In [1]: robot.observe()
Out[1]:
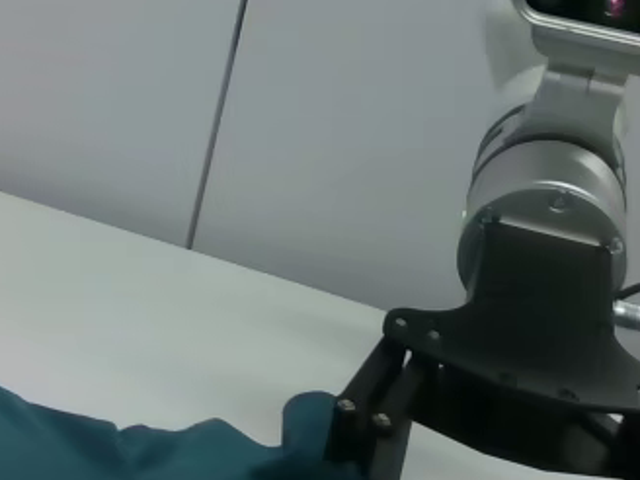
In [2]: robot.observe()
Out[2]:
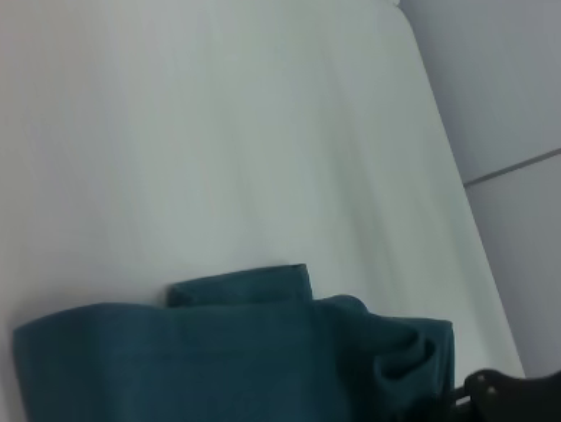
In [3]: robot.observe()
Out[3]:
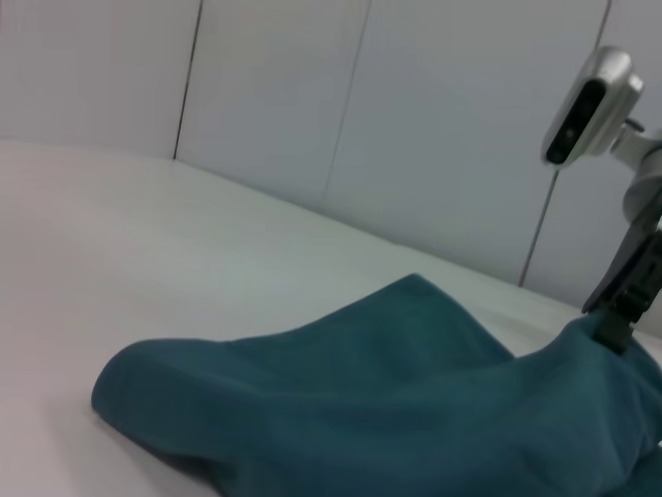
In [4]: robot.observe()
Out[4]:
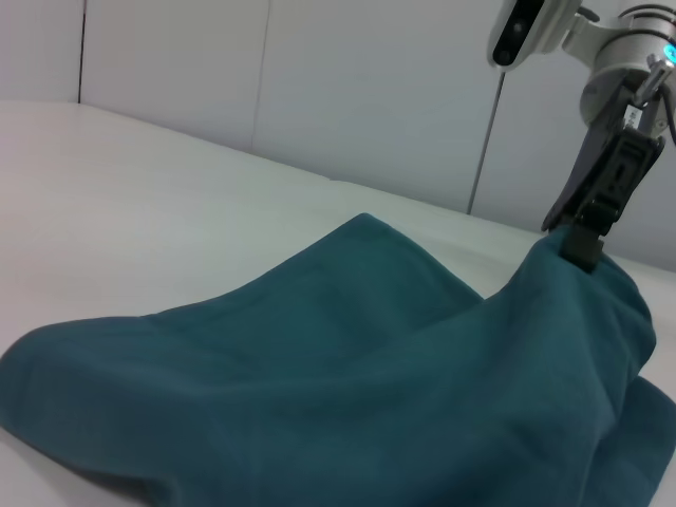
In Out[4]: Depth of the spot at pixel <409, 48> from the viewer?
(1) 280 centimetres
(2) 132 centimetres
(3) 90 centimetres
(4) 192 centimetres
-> (3)
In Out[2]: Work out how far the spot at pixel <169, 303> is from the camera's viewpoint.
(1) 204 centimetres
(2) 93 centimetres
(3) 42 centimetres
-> (3)
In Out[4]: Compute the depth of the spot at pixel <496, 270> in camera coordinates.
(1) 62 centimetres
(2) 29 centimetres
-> (1)
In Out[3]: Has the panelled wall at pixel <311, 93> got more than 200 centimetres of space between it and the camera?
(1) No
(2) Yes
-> (1)
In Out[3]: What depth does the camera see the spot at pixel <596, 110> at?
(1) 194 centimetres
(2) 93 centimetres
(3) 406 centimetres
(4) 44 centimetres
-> (4)
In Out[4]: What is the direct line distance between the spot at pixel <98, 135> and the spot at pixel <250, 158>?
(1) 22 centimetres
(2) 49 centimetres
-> (1)
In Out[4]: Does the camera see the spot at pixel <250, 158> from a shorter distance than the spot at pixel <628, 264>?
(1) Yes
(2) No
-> (2)
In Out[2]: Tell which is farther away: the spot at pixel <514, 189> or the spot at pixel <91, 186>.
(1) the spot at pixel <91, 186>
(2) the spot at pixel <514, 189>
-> (2)
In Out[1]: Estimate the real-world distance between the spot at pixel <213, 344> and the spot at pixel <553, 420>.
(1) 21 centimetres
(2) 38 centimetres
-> (2)
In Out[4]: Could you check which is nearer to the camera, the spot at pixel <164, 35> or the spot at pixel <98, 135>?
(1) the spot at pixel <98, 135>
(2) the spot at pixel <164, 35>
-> (1)
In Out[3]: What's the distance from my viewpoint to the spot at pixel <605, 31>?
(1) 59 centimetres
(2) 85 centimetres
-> (2)
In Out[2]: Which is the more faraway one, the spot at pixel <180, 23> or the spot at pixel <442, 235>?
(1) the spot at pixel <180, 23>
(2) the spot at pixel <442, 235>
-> (2)
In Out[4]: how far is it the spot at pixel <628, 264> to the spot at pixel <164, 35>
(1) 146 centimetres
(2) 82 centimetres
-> (2)
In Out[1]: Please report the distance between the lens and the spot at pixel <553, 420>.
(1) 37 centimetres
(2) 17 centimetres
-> (1)
